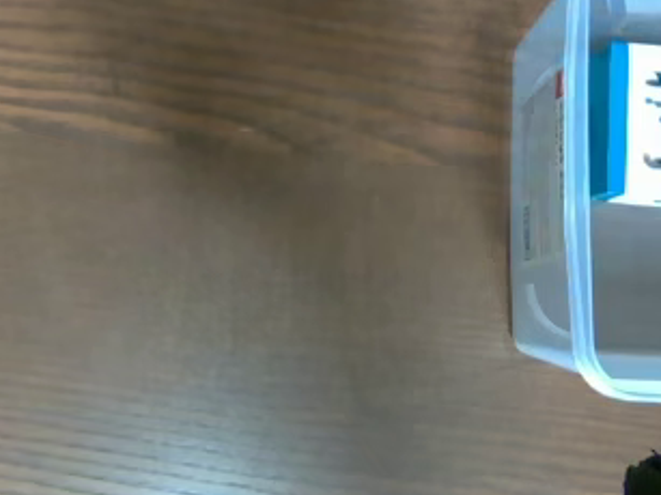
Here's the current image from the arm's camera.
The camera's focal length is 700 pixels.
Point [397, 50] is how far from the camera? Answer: 367 mm
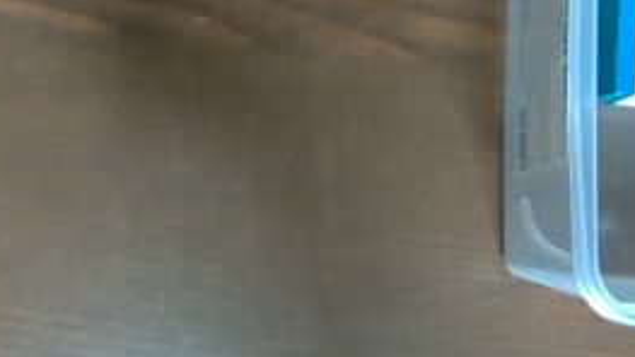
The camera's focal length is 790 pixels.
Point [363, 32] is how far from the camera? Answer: 355 mm
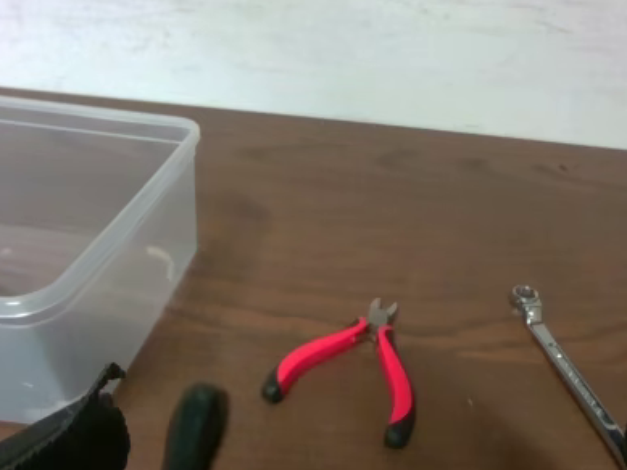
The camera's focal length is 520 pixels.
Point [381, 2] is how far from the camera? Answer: 514 mm
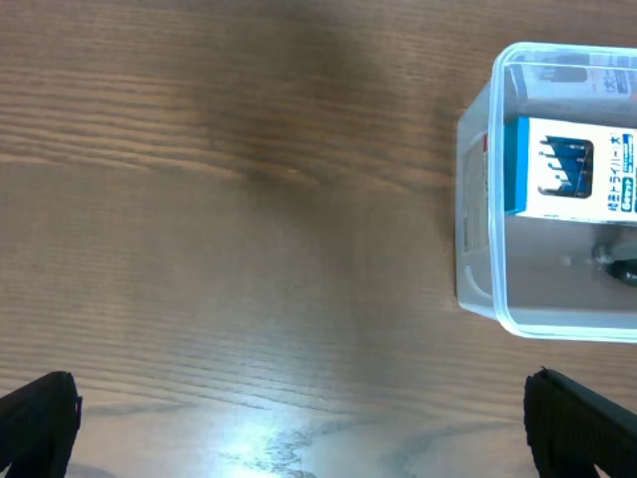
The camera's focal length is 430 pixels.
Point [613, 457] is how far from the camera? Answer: 67 mm
